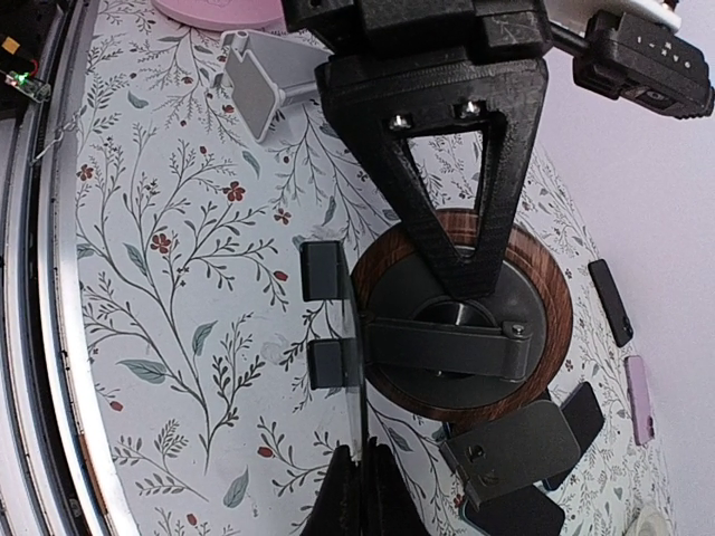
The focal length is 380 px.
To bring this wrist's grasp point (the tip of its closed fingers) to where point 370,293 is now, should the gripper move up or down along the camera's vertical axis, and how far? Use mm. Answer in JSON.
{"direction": "up", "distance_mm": 42}

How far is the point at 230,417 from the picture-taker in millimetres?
231

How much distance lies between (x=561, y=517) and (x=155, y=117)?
1.855 feet

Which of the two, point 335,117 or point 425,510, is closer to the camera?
point 335,117

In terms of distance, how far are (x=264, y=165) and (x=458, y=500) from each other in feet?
1.12

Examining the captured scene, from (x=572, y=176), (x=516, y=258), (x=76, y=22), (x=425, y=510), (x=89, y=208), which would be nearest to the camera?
(x=516, y=258)

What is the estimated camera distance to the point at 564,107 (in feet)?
1.90

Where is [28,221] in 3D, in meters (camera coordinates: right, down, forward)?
(-0.253, -0.033, 0.214)

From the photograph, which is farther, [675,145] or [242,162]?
[675,145]

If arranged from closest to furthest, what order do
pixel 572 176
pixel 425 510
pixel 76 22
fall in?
pixel 425 510
pixel 76 22
pixel 572 176

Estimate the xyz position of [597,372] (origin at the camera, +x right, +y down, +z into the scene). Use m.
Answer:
(0.329, 0.148, 0.441)

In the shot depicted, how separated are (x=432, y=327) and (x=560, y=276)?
53 millimetres

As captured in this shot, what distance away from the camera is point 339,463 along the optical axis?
0.263ft

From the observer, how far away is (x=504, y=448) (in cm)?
25.9

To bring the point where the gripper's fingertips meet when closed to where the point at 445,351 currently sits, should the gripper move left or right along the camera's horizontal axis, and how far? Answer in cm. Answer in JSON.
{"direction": "right", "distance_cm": 3.0}

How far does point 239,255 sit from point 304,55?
0.672ft

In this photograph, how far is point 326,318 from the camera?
29.5 cm

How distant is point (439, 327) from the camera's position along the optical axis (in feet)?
0.44

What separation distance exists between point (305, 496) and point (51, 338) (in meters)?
0.21

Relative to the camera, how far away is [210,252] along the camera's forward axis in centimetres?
27.1

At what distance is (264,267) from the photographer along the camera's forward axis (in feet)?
0.94

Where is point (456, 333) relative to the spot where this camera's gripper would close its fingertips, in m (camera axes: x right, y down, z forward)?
(0.033, -0.028, 0.038)

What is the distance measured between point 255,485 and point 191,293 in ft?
0.46

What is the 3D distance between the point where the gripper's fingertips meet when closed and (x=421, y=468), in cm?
22.1

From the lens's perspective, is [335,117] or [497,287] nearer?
[335,117]

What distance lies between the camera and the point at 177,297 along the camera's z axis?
0.25 m

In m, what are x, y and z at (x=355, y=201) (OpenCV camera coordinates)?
(-0.003, -0.060, 0.358)
